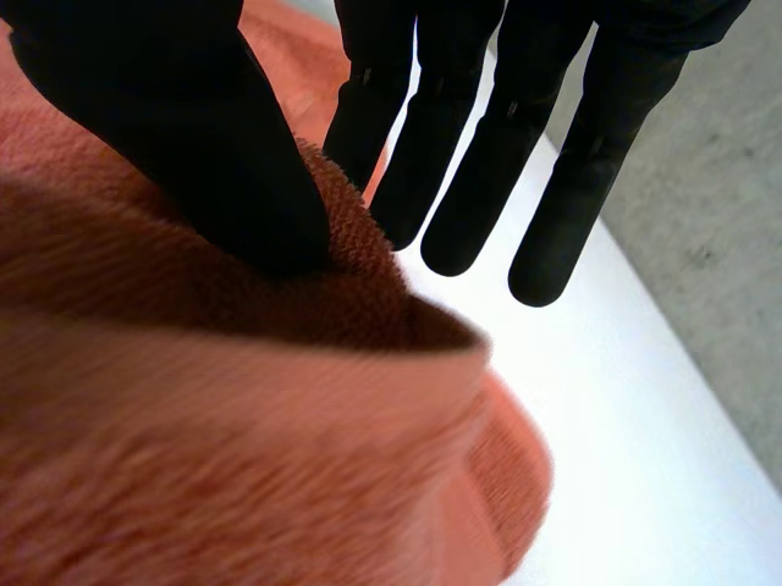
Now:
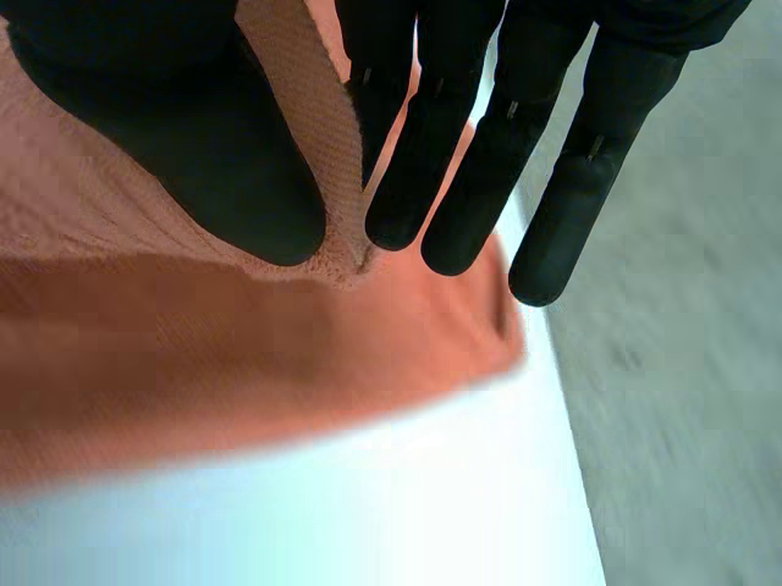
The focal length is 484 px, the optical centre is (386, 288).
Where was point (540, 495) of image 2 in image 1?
[654, 363]
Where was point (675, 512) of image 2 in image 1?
[762, 338]
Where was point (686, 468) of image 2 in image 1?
[758, 302]
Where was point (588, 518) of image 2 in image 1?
[695, 371]
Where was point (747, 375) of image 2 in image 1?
out of view
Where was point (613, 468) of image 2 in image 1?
[700, 325]
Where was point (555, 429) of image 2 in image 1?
[643, 312]
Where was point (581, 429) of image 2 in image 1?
[661, 306]
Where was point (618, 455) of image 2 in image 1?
[700, 314]
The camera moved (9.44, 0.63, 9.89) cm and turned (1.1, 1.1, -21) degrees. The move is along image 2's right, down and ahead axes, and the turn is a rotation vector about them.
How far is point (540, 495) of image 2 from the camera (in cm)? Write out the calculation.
In image 1: (654, 363)
Lens distortion: small
Corrected for the turn = (654, 363) rotated by (-1.1, -1.1, 21) degrees = (598, 461)
Shift in x = 598 − 540 = 58 px
Pixels from centre = 598 − 386 = 212 px
Depth = (focal length × move right − pixels from centre × move ahead) / shift = (484 × 9.44 − 212 × 9.89) / 58 = (4568.96 − 2096.68) / 58 = 2472.28 / 58 = 42.6 cm
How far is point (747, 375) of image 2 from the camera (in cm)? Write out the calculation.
In image 1: out of view, so can't triangulate
Depth by eye ≈ 41.8 cm
